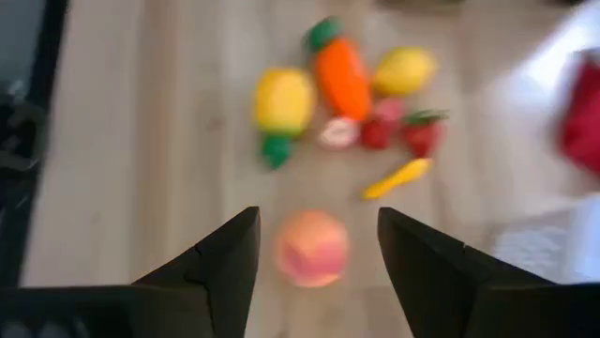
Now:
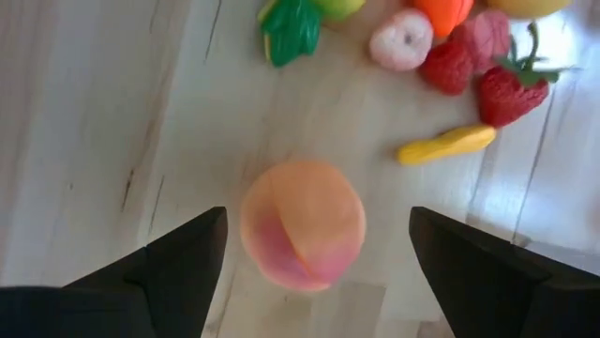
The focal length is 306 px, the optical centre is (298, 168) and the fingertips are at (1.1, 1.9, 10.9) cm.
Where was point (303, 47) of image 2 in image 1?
[283, 155]
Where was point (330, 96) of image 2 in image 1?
[309, 175]
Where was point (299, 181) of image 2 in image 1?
[300, 221]
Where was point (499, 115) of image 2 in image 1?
[423, 149]
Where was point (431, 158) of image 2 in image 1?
[385, 188]
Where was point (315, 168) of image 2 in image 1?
[307, 213]
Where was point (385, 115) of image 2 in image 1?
[348, 175]
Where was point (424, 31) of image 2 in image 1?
[345, 124]
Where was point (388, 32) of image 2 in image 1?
[326, 132]
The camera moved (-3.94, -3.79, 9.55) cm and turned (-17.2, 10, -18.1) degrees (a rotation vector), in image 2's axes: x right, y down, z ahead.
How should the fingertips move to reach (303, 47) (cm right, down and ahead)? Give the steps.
Same point in image 1: (283, 155)
Lens distortion: small
With the camera's turn undone = (283, 155) rotated by (17.2, -10, 18.1) degrees = (247, 45)
Shift in x = 247 - 303 = -56 px
Pixels from centre = 247 - 298 = -51 px
Depth = (focal length · move right - pixels from centre · move ahead) / shift = (306 · (-3.94) - (-51) · 9.55) / (-56) = (-1205.64 - (-487.05)) / (-56) = -718.59 / (-56) = 12.8 cm
Right of the camera = (x - centre x) · depth / focal length = (303 - 298) · 12.8 / 306 = 0.2 cm
Down from the camera = (y - centre y) · depth / focal length = (47 - 168) · 12.8 / 306 = -5.1 cm
Offset = (right, down, depth) - fingertips = (0.2, -5.1, 12.8) - (1.1, 1.9, 10.9) = (-0.9, -7.0, 1.9) cm
Would closing now pinch that exact spot? no
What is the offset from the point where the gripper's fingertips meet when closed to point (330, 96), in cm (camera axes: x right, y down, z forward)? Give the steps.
Same point in image 1: (309, 175)
Lens distortion: small
With the camera's turn undone = (309, 175) rotated by (17.2, -10, 18.1) degrees = (267, 76)
Shift in x = 267 - 330 = -63 px
Pixels from centre = 267 - 298 = -31 px
Depth = (focal length · move right - pixels from centre · move ahead) / shift = (306 · (-3.94) - (-31) · 9.55) / (-63) = (-1205.64 - (-296.05)) / (-63) = -909.59 / (-63) = 14.4 cm
Right of the camera = (x - centre x) · depth / focal length = (330 - 298) · 14.4 / 306 = 1.5 cm
Down from the camera = (y - centre y) · depth / focal length = (96 - 168) · 14.4 / 306 = -3.4 cm
Offset = (right, down, depth) - fingertips = (1.5, -3.4, 14.4) - (1.1, 1.9, 10.9) = (0.4, -5.3, 3.5) cm
Would closing now pinch that exact spot? no
